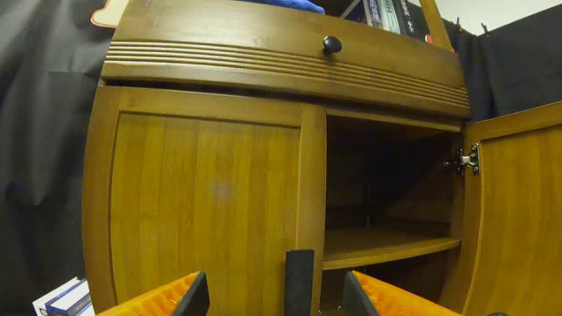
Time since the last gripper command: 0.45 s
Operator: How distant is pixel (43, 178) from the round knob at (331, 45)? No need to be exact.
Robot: About 66 cm, straight-line.
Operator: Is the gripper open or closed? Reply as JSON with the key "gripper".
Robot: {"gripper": "open"}
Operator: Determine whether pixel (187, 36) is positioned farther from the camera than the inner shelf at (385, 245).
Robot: no
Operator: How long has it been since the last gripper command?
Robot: It has been 0.45 s since the last gripper command.
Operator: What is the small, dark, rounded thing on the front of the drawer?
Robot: A drawer knob
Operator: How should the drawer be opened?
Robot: Grip the knob and pull gently
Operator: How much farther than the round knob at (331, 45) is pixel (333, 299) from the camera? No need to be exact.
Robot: 36 cm.
